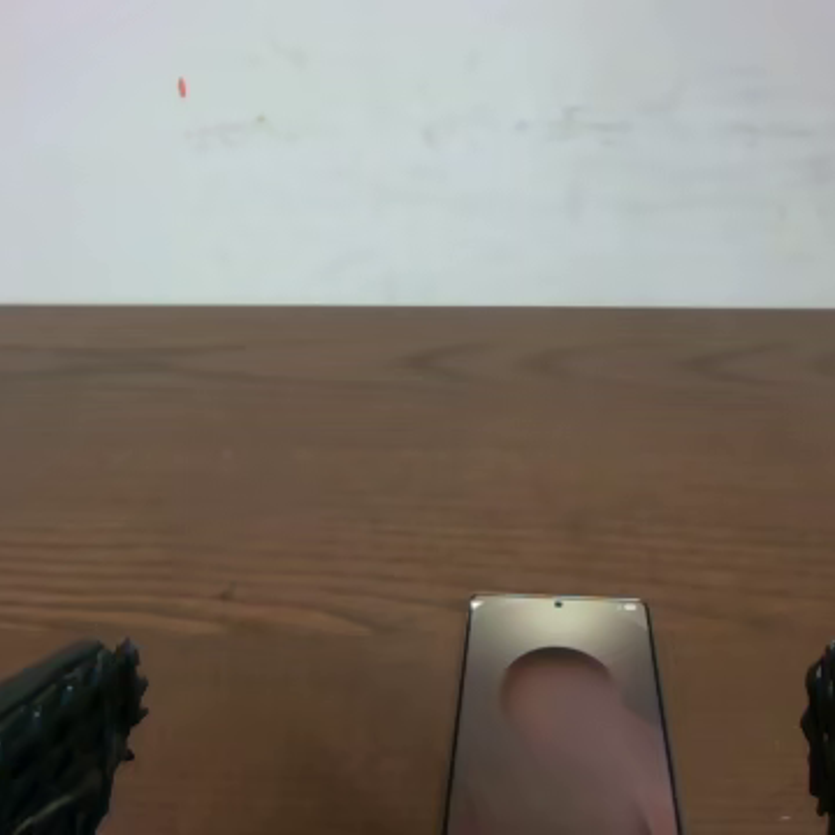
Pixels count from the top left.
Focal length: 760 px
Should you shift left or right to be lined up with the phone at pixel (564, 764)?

Right.

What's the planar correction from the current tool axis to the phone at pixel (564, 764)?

1.2 in right / 5.8 in down.

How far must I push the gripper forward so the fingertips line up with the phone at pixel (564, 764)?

4.2 in.

